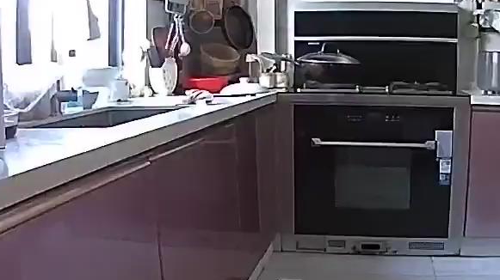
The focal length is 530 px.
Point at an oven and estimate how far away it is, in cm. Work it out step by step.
Location: (378, 169)
Endpoints: (291, 169), (465, 176)
Size in pixels = sqrt((465 - 291)^2 + (176 - 169)^2) = 174 px
Real size ≈ 81.4 cm
Distance = focal length * real size / size in pixels = 530 * 81.4 / 174 = 247.9 cm
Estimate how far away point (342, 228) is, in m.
2.550
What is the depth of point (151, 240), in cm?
112.3
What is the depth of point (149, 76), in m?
2.243
